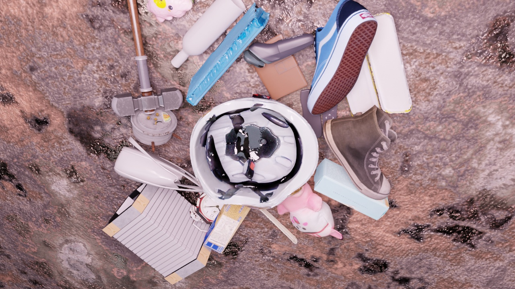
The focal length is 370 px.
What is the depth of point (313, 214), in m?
0.862
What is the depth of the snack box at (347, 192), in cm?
86.7
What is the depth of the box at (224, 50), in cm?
74.8
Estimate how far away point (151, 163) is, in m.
0.859
